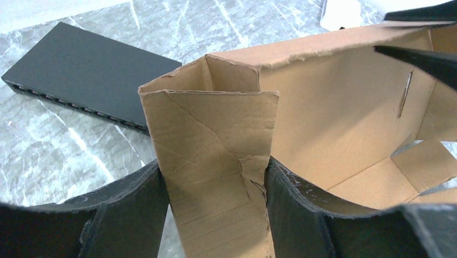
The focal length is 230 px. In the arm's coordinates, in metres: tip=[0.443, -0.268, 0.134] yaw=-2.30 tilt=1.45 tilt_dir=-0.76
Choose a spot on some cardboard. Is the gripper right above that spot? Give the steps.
Cardboard: at (360, 102)
Where the gripper would land: (218, 157)
Gap right in the image: about 0.146 m
Gap up in the image: about 0.085 m
Image right, in the arm's axes = (cos(yaw), sin(yaw)) = (cos(-2.30), sin(-2.30)) = (-0.666, -0.746)
Image up, in the arm's axes = (-sin(yaw), cos(yaw)) = (0.746, -0.666)
Move = gap right * image right + gap up * image up = 0.146 * (-0.666, -0.746) + 0.085 * (0.746, -0.666) = (-0.034, -0.166) m
Goal = tip + move = (0.443, -0.268) + (-0.034, -0.166) = (0.409, -0.434) m
Distance to move = sqrt((-0.034)^2 + (-0.166)^2) = 0.169 m
Lined up (within 0.02 m)? 0.169 >= 0.02, so no
